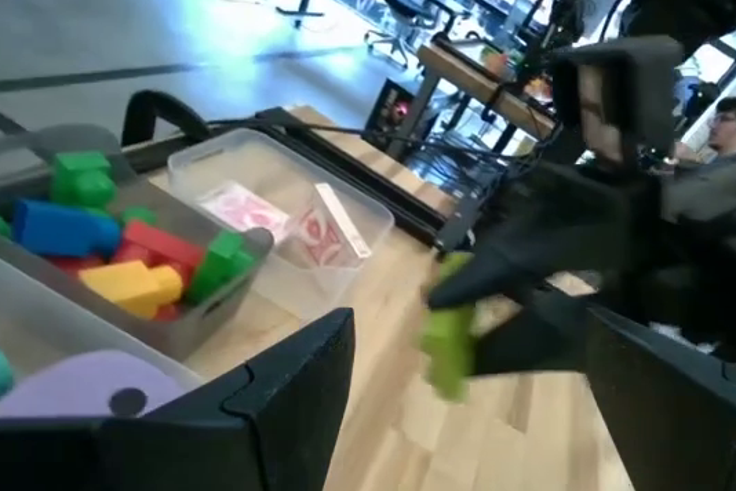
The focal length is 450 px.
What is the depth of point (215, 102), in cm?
238.3
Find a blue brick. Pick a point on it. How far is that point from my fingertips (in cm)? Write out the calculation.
Where the fingertips would meet: at (475, 329), depth ≈ 11.0 cm
Blue brick: at (55, 231), depth ≈ 30.5 cm
Ahead = object depth − fingertip depth = 30.5 − 11.0 = 19.5 cm
Right of the fingertips ≈ -27.2 cm
Down from the fingertips ≈ -3.3 cm
Straight-line distance = √(ahead² + right² + down²) = √(19.5² + (-27.2)² + (-3.3)²) = 33.6 cm
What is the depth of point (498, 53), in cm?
212.7
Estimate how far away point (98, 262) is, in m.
0.33
